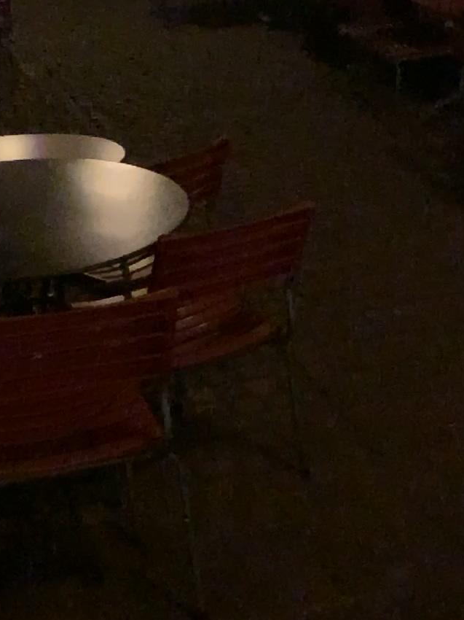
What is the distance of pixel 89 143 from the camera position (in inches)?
122

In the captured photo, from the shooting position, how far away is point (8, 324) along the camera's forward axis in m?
2.03

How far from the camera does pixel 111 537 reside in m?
2.73

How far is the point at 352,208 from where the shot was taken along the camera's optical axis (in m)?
4.84

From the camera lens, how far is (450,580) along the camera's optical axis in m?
2.59

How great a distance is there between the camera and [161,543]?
8.91ft

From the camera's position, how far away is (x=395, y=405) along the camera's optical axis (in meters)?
3.32

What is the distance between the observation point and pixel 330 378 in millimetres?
3473

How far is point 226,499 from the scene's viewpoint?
289cm

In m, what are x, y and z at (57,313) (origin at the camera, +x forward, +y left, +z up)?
(2.08, 0.31, -0.01)
